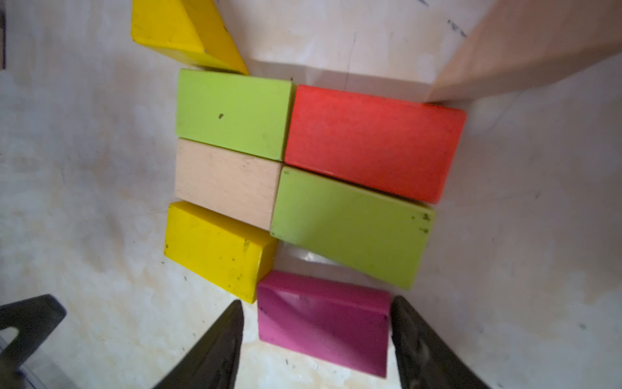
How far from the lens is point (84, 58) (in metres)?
0.148

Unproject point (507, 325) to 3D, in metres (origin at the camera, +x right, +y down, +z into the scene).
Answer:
(0.075, 0.049, 0.084)

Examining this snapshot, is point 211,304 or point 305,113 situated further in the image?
point 211,304

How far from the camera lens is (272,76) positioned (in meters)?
0.104

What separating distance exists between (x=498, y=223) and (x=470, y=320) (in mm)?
39

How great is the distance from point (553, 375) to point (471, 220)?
6.1 cm

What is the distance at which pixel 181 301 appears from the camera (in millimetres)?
145

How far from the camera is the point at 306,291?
0.097m

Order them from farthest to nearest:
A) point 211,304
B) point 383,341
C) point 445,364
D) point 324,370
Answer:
point 211,304
point 324,370
point 383,341
point 445,364

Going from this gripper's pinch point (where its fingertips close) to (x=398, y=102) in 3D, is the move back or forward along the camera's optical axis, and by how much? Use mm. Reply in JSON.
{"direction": "back", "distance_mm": 22}

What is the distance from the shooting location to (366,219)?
0.270 ft

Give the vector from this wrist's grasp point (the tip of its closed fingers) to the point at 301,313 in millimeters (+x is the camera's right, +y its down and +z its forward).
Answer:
(-6, 1, 3)

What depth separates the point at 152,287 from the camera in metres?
0.154

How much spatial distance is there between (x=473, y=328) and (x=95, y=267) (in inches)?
10.02

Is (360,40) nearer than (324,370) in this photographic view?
Yes

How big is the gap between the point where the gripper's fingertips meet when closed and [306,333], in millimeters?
10

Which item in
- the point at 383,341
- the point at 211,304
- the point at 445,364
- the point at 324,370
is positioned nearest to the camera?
the point at 445,364

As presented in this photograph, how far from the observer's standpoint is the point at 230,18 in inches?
4.21

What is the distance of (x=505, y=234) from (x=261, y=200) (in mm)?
96

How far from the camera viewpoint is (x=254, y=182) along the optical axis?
0.320 feet

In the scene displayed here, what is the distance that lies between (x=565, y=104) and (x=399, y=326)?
9.4 centimetres

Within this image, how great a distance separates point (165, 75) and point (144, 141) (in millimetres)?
41

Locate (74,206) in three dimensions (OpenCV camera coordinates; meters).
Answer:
(-0.191, 0.011, 0.174)

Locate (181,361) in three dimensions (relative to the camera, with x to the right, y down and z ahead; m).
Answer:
(-0.040, 0.048, 0.066)

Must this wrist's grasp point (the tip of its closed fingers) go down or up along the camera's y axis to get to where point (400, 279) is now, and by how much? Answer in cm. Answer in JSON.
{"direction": "up", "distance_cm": 2.0}

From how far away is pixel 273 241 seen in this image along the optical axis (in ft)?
0.354

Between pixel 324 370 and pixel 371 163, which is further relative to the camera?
pixel 324 370
